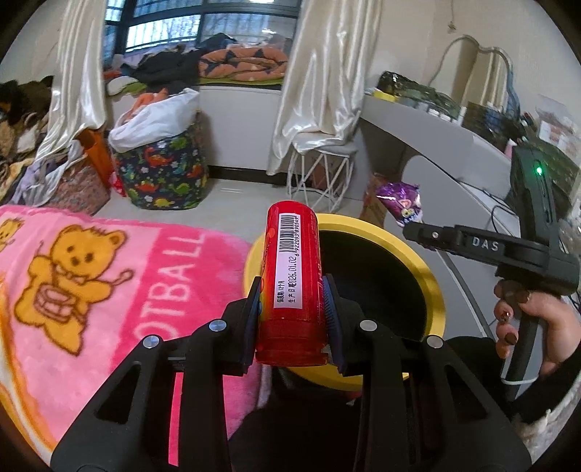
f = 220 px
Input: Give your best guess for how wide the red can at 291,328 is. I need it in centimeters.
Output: The width of the red can at 291,328 is 2.9 cm.
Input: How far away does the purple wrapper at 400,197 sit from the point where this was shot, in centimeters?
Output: In this image, the depth of the purple wrapper at 400,197 is roughly 19.9 cm.
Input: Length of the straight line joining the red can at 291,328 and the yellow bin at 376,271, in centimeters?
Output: The distance separating the red can at 291,328 and the yellow bin at 376,271 is roughly 31.5 cm.
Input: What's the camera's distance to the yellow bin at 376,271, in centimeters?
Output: The yellow bin at 376,271 has a depth from the camera of 36.1 cm.
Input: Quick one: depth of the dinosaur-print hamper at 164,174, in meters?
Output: In this image, the depth of the dinosaur-print hamper at 164,174 is roughly 0.932 m.
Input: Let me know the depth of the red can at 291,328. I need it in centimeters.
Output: The red can at 291,328 appears at a camera distance of 8.5 cm.
